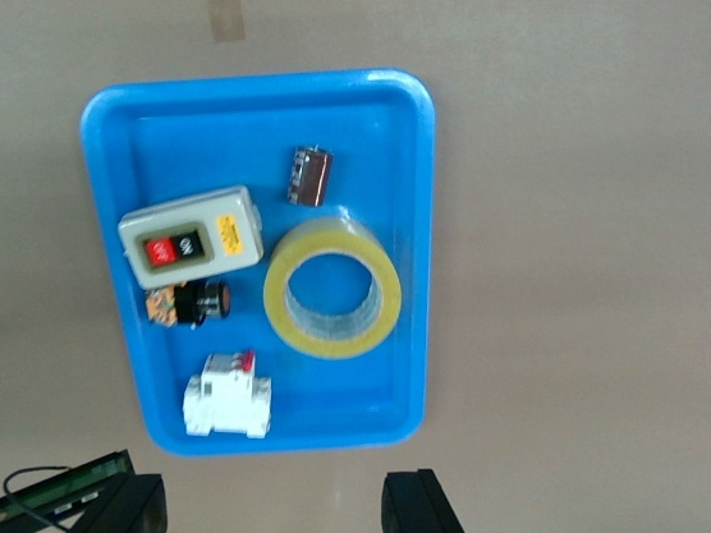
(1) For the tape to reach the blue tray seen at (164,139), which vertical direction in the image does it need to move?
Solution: up
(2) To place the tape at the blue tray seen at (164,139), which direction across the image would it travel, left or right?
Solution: left
